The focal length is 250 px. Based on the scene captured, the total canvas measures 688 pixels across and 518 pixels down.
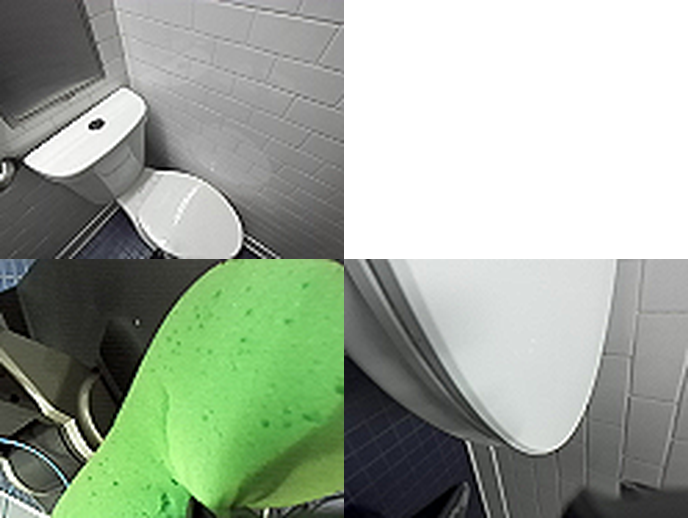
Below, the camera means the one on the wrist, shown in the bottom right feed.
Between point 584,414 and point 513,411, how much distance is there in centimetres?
40.4

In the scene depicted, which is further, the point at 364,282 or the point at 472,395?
the point at 472,395

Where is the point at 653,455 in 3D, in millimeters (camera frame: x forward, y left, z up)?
(526, -286, -141)

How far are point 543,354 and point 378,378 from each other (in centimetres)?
14.5

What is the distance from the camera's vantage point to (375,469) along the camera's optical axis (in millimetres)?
583

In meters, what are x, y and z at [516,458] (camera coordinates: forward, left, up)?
(0.780, 0.001, -0.224)

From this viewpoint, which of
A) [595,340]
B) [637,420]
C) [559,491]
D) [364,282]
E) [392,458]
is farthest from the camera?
[559,491]

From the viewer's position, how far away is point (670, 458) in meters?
0.510

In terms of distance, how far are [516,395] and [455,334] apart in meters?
0.083

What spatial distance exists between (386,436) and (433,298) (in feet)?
1.917

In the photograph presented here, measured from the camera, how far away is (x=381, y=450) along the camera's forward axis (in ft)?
1.937

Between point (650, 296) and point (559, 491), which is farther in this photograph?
point (559, 491)

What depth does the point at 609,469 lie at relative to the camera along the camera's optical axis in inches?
23.67

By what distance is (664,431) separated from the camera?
49.2 cm

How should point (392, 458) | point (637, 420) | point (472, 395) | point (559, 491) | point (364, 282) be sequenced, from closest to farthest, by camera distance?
1. point (364, 282)
2. point (472, 395)
3. point (637, 420)
4. point (392, 458)
5. point (559, 491)

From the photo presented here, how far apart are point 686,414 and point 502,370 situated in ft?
1.393

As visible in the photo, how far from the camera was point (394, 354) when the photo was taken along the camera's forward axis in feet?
0.483

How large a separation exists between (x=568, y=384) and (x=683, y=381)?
260 millimetres

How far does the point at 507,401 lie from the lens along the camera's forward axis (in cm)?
19.3

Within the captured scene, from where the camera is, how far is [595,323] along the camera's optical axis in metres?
0.353

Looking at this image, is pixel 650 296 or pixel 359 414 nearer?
pixel 650 296

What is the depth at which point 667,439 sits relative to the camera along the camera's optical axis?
0.496 m

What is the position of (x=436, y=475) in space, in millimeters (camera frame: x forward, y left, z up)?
(761, 255, -277)
